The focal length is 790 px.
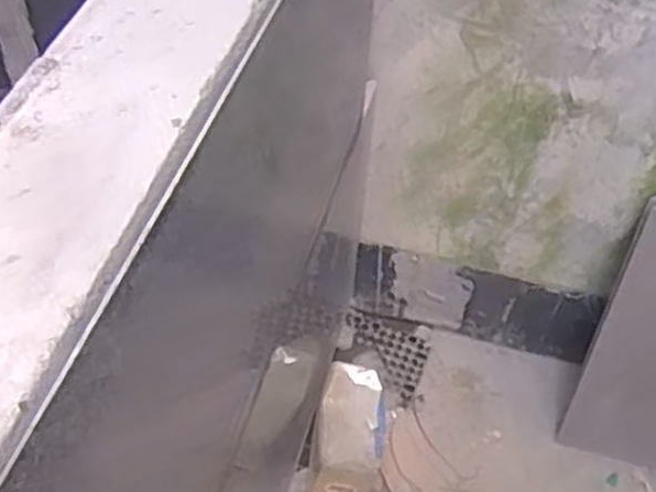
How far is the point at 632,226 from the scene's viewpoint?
55.74 inches

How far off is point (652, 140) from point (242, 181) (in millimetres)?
742

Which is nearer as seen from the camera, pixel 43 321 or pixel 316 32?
pixel 43 321

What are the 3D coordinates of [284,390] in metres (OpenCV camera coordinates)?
(-0.086, 0.286, 1.558)

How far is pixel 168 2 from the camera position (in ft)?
2.46

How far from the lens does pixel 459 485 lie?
1.59m

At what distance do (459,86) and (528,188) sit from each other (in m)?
0.25

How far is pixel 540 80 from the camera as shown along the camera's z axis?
1276 millimetres

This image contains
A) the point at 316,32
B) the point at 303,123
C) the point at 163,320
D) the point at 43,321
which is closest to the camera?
the point at 43,321

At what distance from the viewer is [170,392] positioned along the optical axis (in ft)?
5.77

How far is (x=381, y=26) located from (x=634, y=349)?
764mm

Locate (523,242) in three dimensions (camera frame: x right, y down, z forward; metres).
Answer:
(0.381, -0.006, 1.536)

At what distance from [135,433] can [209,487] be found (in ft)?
0.78

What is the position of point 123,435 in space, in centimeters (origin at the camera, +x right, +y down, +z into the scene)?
(-43.3, 40.2, 166.9)

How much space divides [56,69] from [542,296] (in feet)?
3.96

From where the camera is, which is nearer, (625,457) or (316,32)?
(316,32)

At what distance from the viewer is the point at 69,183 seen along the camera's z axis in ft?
1.95

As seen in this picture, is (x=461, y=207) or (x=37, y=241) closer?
(x=37, y=241)

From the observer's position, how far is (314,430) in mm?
1528

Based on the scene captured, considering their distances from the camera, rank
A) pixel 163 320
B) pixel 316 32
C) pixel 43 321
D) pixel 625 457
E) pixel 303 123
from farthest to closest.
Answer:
pixel 163 320
pixel 625 457
pixel 303 123
pixel 316 32
pixel 43 321

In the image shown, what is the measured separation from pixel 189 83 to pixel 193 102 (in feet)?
0.06

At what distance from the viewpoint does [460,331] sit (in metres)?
1.79

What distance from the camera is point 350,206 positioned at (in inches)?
62.07
